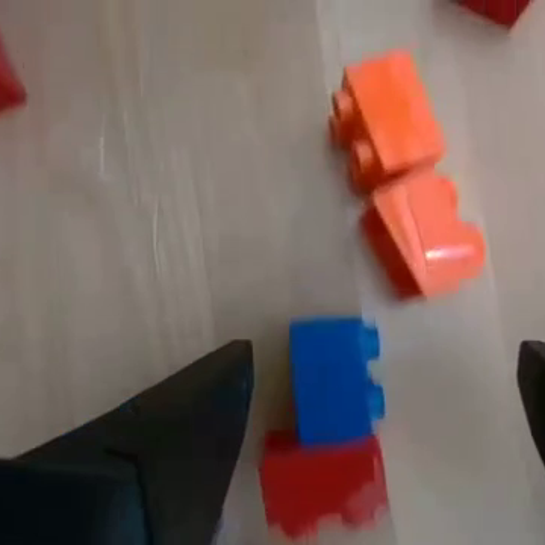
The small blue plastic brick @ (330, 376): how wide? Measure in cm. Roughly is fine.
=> 2 centimeters
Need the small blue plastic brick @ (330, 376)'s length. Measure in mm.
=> 32 millimeters
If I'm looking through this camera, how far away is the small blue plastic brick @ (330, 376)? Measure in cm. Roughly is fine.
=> 13 centimeters
